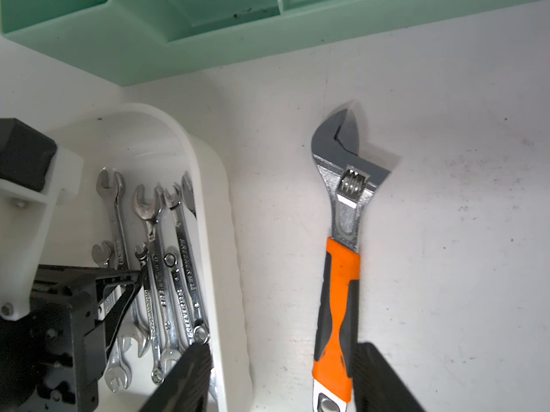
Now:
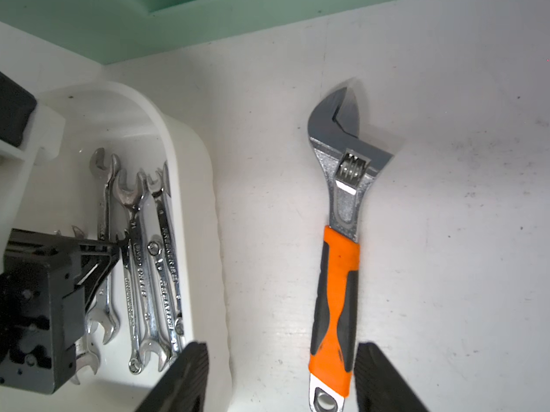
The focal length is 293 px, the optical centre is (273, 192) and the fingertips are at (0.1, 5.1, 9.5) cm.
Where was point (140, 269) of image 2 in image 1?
[160, 280]
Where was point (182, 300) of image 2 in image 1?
[204, 308]
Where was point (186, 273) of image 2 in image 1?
[211, 283]
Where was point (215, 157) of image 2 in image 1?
[229, 172]
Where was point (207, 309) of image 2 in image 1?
[229, 316]
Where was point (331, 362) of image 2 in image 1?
[333, 368]
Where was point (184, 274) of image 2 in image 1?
[208, 284]
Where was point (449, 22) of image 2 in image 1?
[440, 51]
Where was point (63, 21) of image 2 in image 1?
[91, 50]
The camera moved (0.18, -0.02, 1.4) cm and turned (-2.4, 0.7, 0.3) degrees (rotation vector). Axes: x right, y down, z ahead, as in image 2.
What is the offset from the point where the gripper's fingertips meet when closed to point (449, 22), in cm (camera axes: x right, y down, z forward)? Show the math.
In image 1: (440, 51)
Lens distortion: small, but non-square pixels can throw off triangulation
Depth by eye: about 17.2 cm
Right of the camera: about 10.3 cm
Down from the camera: about -9.3 cm
From the fingertips = (right, down, depth) - fingertips = (10.3, -9.3, 17.2) - (0.1, 5.1, 9.5) = (10.2, -14.4, 7.7) cm
Would the fingertips close on that exact spot? no
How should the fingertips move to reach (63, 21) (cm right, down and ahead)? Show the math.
In image 1: (91, 50)
Lens distortion: small, but non-square pixels can throw off triangulation
Depth by eye: about 17.4 cm
Right of the camera: about -12.6 cm
Down from the camera: about -9.5 cm
From the fingertips = (right, down, depth) - fingertips = (-12.6, -9.5, 17.4) - (0.1, 5.1, 9.5) = (-12.7, -14.6, 7.9) cm
Would the fingertips close on that exact spot? no
